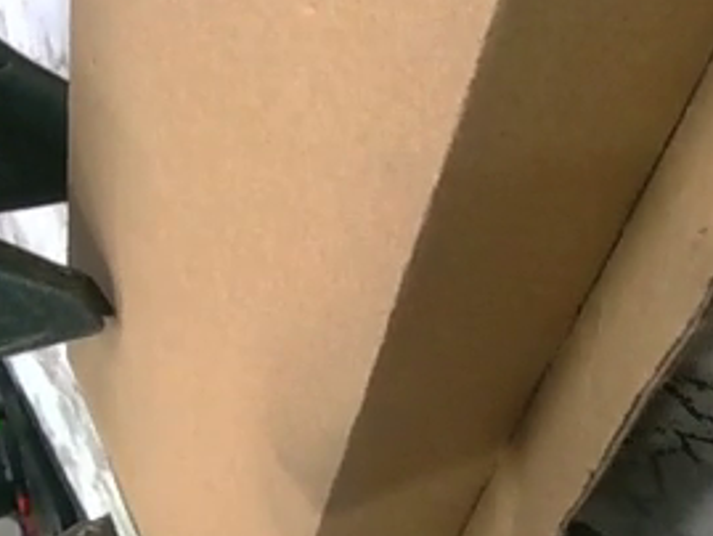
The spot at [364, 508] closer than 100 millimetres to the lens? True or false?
false
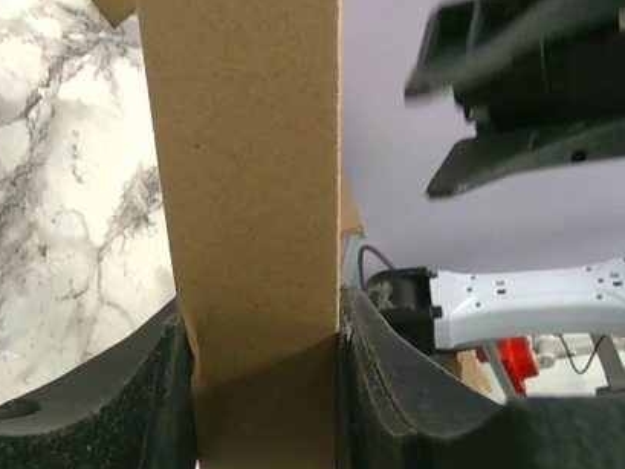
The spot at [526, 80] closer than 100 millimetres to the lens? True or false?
false
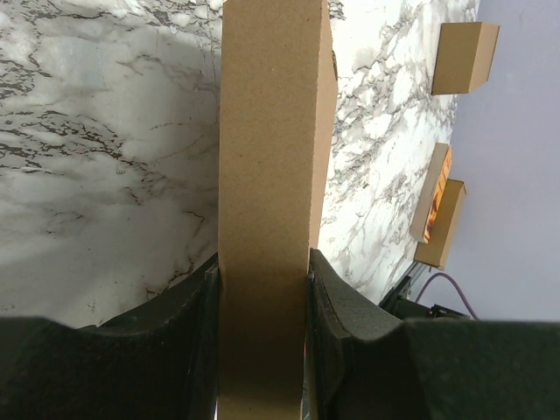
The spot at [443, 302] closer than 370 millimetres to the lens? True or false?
false
